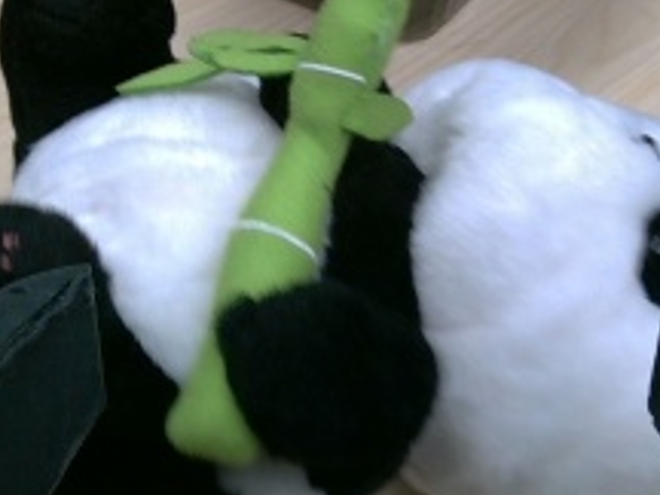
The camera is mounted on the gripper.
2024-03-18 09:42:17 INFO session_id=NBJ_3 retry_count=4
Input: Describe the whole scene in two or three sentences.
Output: A black and white plush panda lies on a light wood-look surface, holding a green stuffed bamboo stalk with leaves and thin white bands. A dark, flat-faced object, possibly part of the gripper, juts in at the lower left edge.
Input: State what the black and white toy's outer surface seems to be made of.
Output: It seems to be made of soft, fuzzy plush fabric.
Input: what depth is point <438, 297> at
Measure in centimetres.
Output: 15.0 cm
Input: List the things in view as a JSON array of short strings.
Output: ["plush panda", "green toy bamboo stalk", "dark flat-faced object at the left edge", "light wood-look surface"]
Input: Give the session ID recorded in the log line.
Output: NBJ_3
